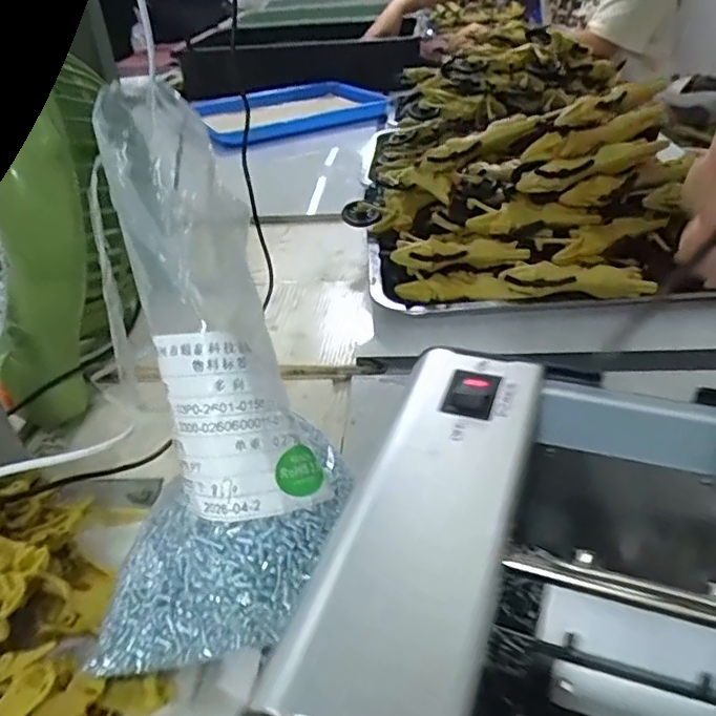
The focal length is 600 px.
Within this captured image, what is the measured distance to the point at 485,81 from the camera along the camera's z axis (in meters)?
0.69

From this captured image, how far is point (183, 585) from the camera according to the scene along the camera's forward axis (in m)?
0.24

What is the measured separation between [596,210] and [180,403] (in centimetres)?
39.9

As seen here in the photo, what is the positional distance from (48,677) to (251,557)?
96 millimetres

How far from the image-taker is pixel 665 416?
7.13 inches

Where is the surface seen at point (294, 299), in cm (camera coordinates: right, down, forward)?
(-5.7, -5.3, 54.6)

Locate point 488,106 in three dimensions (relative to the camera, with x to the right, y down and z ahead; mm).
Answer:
(150, -289, 695)

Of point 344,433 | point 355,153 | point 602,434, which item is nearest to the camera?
point 602,434

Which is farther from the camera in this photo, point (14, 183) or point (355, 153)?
point (355, 153)

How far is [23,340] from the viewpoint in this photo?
14.55 inches

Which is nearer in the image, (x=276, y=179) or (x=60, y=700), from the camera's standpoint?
(x=60, y=700)

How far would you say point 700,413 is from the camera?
177mm

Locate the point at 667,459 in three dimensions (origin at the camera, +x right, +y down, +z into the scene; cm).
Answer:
(9.6, 3.1, 18.8)

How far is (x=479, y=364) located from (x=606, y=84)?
2.889 feet

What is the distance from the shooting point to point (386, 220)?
1.867ft

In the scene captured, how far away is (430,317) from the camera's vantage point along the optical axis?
0.46 meters

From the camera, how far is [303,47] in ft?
3.83

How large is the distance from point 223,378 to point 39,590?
152 millimetres

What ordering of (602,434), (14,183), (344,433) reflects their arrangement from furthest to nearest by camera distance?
(344,433) → (14,183) → (602,434)

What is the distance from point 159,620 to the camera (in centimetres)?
23.7

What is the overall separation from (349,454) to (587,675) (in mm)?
237

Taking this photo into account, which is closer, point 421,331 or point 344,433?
point 344,433
